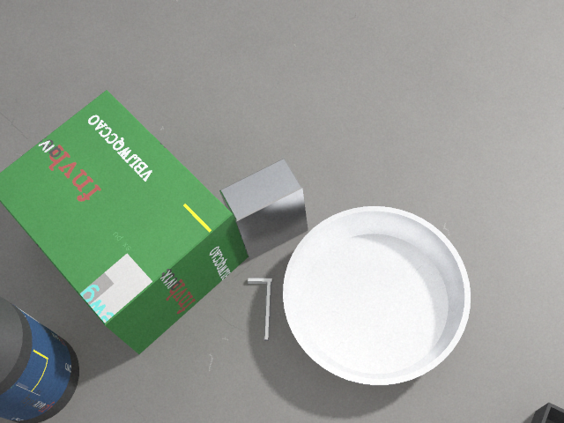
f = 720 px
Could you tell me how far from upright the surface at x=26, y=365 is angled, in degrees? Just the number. 1
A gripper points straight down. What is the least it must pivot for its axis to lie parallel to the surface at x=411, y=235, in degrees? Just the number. 26
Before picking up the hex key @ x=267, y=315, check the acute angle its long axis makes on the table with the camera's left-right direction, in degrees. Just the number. 88
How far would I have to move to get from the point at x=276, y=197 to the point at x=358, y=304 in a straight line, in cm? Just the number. 9
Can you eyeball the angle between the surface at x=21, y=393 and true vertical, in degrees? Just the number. 0
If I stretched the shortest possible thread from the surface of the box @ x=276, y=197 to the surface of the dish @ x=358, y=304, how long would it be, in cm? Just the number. 1
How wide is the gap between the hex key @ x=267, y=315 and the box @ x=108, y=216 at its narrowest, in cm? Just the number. 1
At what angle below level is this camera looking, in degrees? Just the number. 66
